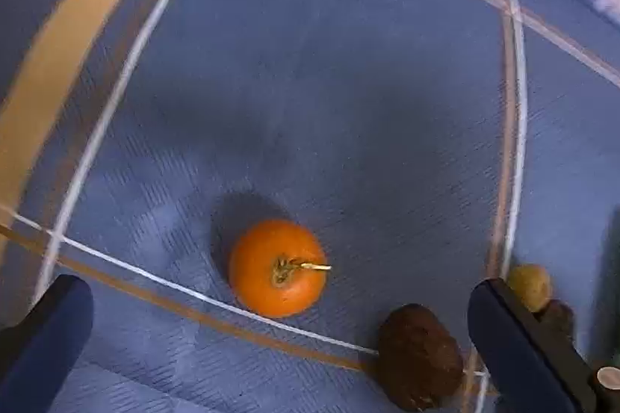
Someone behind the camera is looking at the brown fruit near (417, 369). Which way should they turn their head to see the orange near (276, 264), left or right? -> Left
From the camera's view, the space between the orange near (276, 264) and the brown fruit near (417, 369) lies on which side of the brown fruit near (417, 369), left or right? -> Left
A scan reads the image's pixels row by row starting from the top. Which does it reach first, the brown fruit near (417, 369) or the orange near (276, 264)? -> The orange
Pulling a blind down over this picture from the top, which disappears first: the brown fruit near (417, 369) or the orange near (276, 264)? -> The orange
